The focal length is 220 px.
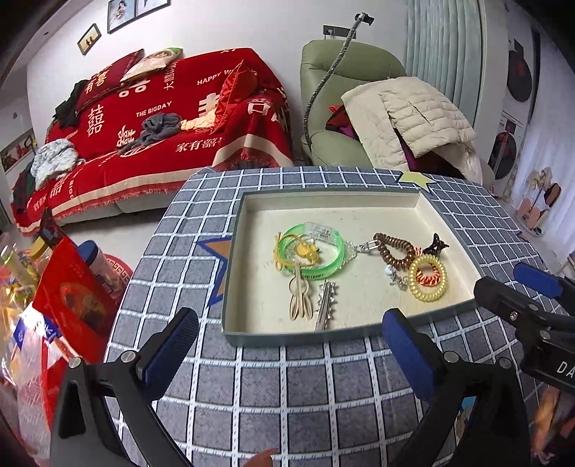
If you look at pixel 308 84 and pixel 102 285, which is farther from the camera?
pixel 308 84

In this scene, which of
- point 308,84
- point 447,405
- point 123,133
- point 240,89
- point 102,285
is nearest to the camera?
point 447,405

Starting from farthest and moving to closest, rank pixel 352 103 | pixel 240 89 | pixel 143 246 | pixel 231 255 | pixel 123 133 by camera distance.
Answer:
pixel 123 133, pixel 143 246, pixel 240 89, pixel 352 103, pixel 231 255

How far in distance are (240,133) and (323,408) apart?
897 mm

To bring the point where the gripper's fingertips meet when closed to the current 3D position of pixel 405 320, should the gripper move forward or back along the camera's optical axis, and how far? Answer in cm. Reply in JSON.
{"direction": "back", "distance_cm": 4.0}

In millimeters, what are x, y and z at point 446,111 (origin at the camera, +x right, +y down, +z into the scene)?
(559, -481, 535)

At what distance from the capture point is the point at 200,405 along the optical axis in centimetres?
14.1

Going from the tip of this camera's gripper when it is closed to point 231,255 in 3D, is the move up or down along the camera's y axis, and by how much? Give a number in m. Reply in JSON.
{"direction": "up", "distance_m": 0.025}

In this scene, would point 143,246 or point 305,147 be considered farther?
point 143,246

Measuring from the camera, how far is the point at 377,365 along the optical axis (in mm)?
167

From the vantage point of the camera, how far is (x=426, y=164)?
1.985ft

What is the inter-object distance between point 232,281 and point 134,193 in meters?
1.09

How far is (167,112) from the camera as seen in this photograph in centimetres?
114.1

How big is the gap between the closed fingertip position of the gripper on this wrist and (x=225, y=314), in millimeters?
73

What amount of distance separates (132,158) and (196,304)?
1.11 m

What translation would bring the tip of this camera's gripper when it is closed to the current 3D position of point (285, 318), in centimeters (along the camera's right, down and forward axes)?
(-0.4, 3.5, 7.4)

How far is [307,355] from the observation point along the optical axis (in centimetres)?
17.9

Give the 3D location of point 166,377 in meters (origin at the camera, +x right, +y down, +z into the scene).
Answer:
(-0.049, 0.052, 0.066)

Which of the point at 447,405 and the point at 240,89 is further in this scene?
the point at 240,89

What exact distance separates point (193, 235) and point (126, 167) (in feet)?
3.29

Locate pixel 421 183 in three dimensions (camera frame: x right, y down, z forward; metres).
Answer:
(0.283, -0.136, 0.407)

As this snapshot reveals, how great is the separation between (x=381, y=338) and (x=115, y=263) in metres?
0.69

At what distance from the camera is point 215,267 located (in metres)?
0.25

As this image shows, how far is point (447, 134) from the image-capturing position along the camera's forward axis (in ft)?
1.62

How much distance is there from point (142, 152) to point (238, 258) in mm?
1071

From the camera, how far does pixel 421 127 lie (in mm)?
525

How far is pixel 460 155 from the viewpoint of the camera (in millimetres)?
592
